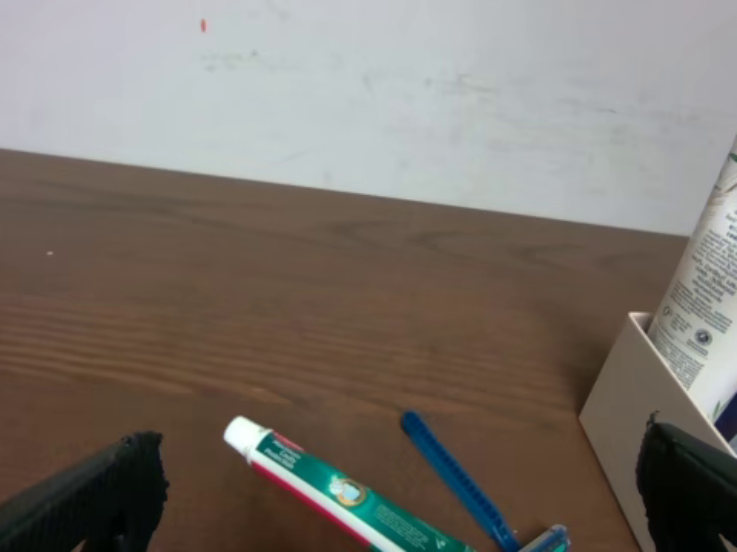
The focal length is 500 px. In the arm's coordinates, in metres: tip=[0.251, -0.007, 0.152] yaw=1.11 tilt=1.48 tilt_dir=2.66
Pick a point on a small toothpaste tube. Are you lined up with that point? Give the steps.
Small toothpaste tube: at (383, 526)
Where the gripper would land if it went straight down: below the image
Gap right in the image ≈ 0.020 m
Gap up in the image ≈ 0.080 m
Image right, in the arm's axes = (cos(yaw), sin(yaw)) = (cos(1.11), sin(1.11)) = (0.445, 0.896)
Image up, in the arm's axes = (-sin(yaw), cos(yaw)) = (-0.896, 0.445)
Move = gap right × image right + gap up × image up = 0.020 × (0.445, 0.896) + 0.080 × (-0.896, 0.445) = (-0.063, 0.054) m
Target = tip + move = (0.251, -0.007) + (-0.063, 0.054) = (0.188, 0.047) m
Distance to move = √((-0.063)² + 0.054²) = 0.083 m
Lined up (within 0.02 m)? 0.083 ≥ 0.02, so no
